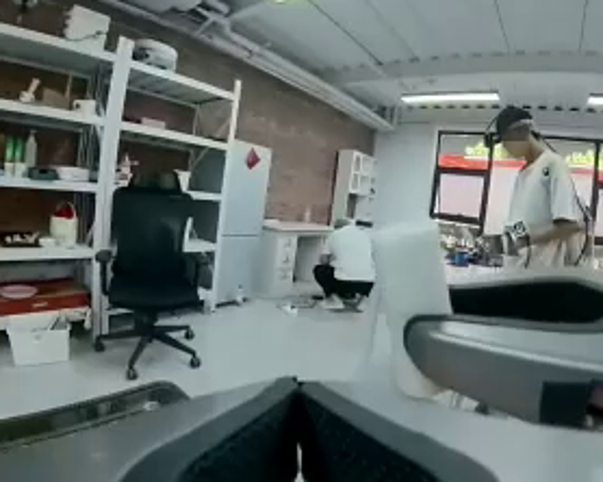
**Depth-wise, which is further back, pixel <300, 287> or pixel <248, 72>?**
pixel <300, 287>

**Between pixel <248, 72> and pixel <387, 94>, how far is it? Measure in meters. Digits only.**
2.34

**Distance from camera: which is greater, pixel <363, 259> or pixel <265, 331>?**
pixel <363, 259>

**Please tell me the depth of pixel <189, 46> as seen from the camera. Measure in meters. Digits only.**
2.76

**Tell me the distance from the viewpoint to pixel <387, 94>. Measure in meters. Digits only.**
4.65

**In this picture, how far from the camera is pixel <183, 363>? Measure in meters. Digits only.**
1.91

